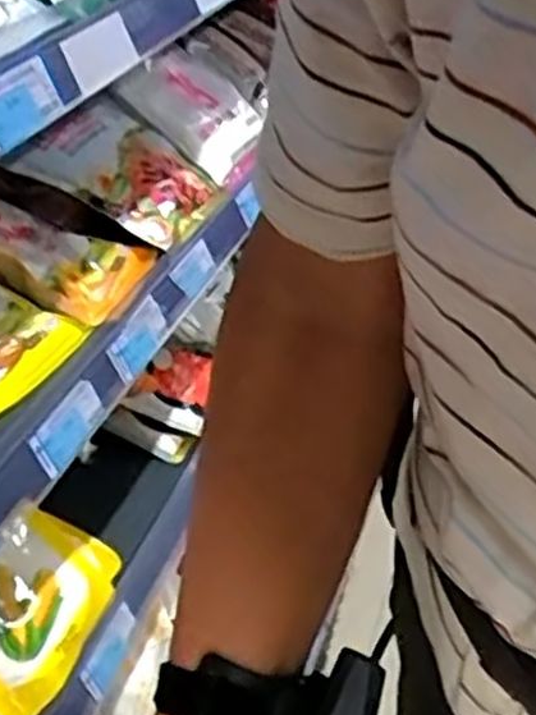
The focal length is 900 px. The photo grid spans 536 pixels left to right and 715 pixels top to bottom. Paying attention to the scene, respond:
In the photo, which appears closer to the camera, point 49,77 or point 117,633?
point 49,77

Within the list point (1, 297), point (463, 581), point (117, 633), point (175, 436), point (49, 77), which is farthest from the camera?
point (175, 436)

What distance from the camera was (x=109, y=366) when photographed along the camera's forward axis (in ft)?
2.274

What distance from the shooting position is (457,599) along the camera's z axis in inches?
15.48

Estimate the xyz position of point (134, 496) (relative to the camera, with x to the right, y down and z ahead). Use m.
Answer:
(-0.130, 0.137, 0.882)

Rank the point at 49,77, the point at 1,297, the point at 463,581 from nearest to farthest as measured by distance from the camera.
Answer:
1. the point at 463,581
2. the point at 49,77
3. the point at 1,297

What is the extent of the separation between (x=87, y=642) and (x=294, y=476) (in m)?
0.418

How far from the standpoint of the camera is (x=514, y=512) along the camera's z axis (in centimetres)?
30.5

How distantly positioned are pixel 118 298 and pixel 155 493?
23.7 cm

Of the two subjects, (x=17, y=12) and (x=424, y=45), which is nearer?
(x=424, y=45)

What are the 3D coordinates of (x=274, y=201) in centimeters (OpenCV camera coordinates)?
(0.3, -5.9, 34.2)

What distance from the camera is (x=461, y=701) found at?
384 mm

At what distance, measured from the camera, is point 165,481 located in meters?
0.909

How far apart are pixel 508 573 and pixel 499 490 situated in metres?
0.043

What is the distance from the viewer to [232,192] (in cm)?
90.1

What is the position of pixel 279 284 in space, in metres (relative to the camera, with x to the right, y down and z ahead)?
(0.005, -0.030, 0.379)

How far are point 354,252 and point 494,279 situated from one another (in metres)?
0.108

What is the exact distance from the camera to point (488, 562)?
33.7 centimetres

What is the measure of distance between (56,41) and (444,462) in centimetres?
38.2

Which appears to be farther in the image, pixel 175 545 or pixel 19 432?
pixel 175 545

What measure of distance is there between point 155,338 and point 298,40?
0.484m

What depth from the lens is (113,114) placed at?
0.873 meters

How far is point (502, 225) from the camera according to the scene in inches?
8.80
